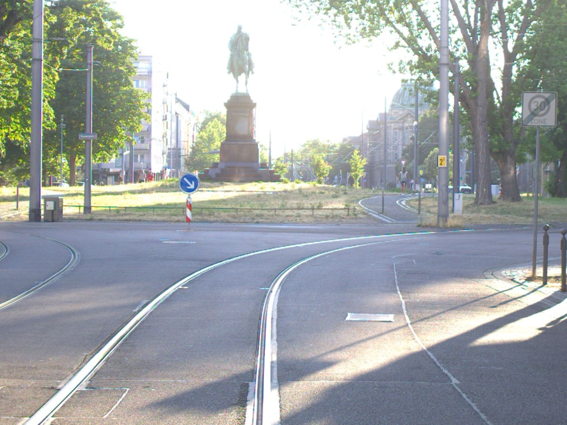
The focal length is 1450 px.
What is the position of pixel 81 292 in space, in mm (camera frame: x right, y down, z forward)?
(-2778, 1087, 20004)

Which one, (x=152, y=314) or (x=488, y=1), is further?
(x=488, y=1)

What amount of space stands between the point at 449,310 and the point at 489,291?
3.66 metres

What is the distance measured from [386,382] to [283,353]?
1.99 meters

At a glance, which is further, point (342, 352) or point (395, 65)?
point (395, 65)

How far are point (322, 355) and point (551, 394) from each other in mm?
2750

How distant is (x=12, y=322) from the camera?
1559 cm

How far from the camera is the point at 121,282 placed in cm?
2154

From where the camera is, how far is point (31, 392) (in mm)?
10694

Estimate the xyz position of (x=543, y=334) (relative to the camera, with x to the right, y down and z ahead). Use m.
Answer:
(2.79, 1.30, 15.50)

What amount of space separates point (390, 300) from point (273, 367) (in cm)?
706

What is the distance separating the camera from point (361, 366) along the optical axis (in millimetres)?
12399

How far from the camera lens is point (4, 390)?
10.8 meters

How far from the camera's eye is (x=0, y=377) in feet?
37.2

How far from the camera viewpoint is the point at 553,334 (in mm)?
15504

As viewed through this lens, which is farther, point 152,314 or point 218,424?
point 152,314

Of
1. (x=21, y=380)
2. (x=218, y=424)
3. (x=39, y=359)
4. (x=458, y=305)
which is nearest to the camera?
(x=218, y=424)

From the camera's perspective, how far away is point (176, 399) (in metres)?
10.4

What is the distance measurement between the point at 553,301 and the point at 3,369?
34.2ft

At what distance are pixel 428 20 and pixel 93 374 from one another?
60.7 metres

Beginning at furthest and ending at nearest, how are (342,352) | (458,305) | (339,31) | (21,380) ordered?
(339,31), (458,305), (342,352), (21,380)

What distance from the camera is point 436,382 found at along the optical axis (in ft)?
37.6

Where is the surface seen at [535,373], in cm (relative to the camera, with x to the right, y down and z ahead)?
(210, 133, 1207)
